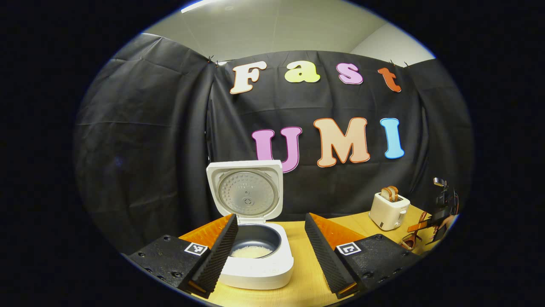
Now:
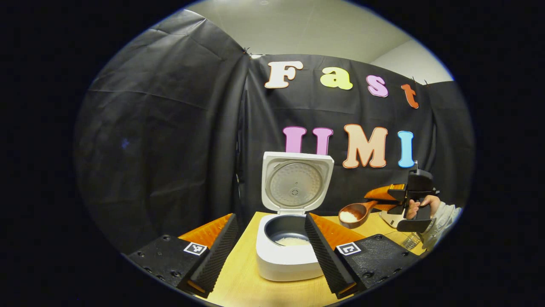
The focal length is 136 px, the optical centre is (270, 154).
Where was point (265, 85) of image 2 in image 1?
[231, 91]
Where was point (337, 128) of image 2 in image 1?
[306, 126]
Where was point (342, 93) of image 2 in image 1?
[309, 87]
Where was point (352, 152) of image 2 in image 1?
[326, 149]
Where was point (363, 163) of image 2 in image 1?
[342, 160]
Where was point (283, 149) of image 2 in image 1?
[254, 155]
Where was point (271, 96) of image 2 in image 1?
[237, 101]
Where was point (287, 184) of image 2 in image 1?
[237, 194]
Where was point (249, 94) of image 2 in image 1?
[214, 103]
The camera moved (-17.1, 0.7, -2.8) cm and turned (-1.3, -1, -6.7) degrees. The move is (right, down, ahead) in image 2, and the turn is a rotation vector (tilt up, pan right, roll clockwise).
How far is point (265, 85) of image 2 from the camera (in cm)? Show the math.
In image 1: (231, 91)
Lens distortion: too large to triangulate
Estimated depth ≈ 87.9 cm
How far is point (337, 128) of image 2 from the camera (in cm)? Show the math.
In image 1: (306, 126)
Lens distortion: too large to triangulate
Estimated depth ≈ 74.8 cm
